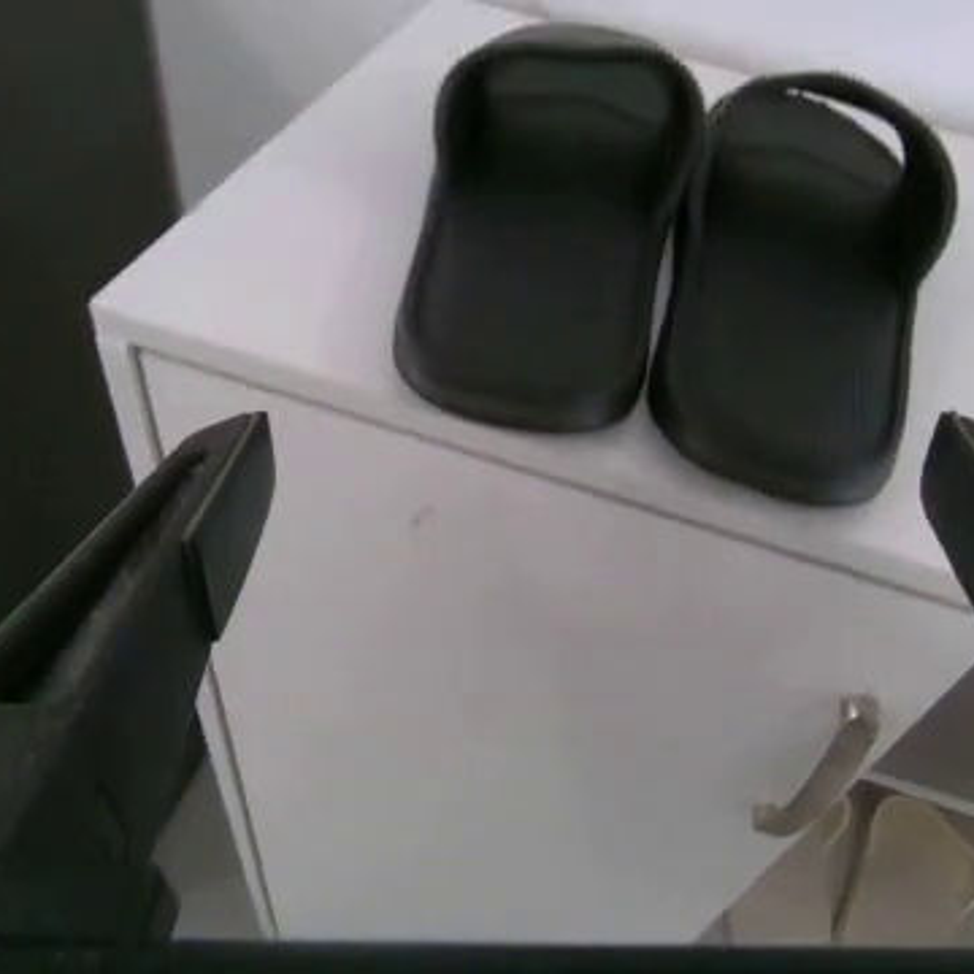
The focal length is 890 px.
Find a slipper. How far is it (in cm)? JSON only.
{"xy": [569, 109], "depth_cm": 35.0}
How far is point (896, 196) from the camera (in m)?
0.338
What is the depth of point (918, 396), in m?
0.341
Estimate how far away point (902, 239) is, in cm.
33.2
